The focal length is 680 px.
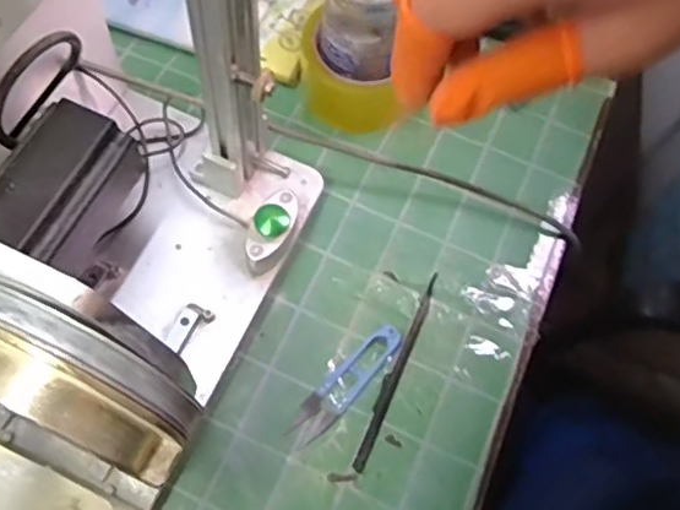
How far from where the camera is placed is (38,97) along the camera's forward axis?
0.420 m

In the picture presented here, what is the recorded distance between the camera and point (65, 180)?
38.4cm

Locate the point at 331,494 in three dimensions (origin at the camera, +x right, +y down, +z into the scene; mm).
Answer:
(-6, 155, 440)

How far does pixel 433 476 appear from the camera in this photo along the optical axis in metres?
0.451

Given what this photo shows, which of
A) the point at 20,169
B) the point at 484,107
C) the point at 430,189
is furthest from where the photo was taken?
the point at 430,189

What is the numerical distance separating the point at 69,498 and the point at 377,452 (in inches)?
7.65

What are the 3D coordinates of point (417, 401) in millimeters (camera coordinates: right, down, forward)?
(53, 100, 469)

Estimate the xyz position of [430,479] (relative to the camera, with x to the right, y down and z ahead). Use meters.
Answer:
(0.059, 0.148, 0.449)

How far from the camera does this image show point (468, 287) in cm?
50.3

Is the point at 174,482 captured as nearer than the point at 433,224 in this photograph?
Yes

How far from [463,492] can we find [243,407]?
15.5 cm

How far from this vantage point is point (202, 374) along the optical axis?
442 millimetres

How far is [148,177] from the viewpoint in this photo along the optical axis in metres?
0.499

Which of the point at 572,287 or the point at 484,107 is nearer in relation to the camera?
the point at 484,107

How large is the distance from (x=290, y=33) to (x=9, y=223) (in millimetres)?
297

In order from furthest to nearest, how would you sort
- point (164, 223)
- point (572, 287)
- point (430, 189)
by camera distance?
point (572, 287) → point (430, 189) → point (164, 223)

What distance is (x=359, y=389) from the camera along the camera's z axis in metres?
0.468

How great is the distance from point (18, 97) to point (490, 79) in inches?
12.24

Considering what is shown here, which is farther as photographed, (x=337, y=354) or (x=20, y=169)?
(x=337, y=354)

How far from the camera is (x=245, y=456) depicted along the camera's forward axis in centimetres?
44.4

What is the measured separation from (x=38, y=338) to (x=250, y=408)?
0.217m

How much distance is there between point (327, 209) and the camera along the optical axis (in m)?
0.524
